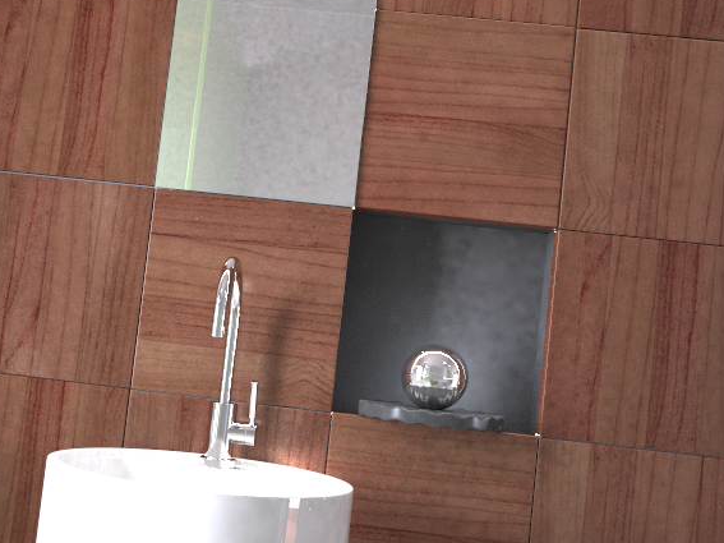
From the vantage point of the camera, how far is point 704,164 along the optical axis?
5.81 feet

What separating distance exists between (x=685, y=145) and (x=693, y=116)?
0.15ft

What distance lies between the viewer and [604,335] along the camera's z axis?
175 centimetres

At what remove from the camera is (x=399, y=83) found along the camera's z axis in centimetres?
178

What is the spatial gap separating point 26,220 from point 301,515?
707 millimetres

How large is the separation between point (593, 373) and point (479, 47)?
1.75ft

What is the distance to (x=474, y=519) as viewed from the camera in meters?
1.74

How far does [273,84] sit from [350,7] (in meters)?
0.17

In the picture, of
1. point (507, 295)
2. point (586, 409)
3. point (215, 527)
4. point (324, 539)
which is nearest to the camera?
point (215, 527)

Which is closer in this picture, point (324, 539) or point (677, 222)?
point (324, 539)

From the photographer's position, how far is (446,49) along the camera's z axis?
1.79 m

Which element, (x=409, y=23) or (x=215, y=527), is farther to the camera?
(x=409, y=23)

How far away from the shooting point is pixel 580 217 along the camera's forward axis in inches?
69.6

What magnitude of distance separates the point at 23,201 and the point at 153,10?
0.37 meters

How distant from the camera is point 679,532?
1.73 metres

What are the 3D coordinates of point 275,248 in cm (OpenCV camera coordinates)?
(-14, -4, 176)

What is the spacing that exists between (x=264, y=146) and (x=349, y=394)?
0.43 metres

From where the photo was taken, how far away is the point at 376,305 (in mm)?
1874

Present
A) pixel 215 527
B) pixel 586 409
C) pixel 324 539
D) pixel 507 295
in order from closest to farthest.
1. pixel 215 527
2. pixel 324 539
3. pixel 586 409
4. pixel 507 295

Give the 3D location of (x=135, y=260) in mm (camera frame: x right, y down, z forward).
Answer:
(-356, -18, 1763)

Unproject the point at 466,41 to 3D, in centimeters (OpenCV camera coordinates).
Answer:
(16, -36, 179)

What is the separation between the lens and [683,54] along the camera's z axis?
5.85 ft
